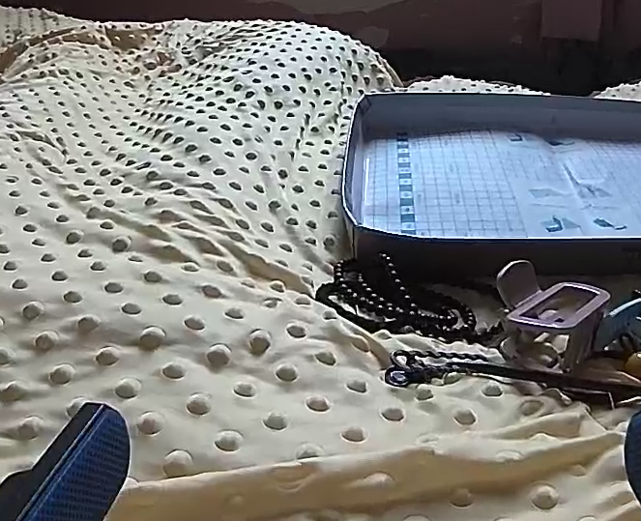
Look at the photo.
How far off is the surface at (527, 255) from whoever took this picture? Answer: Approx. 34.8 cm.
Which object lies further away from the lens, the surface at (453, 442) or the surface at (368, 129)? Answer: The surface at (368, 129).
Which object has the greater depth, the surface at (264, 279) or the surface at (539, 408)? Answer: The surface at (264, 279).
How far does the camera sit from the surface at (468, 130)? Answer: Approx. 54.4 cm.
What's the camera's distance to the surface at (44, 220)? Answer: Approx. 33.3 cm.
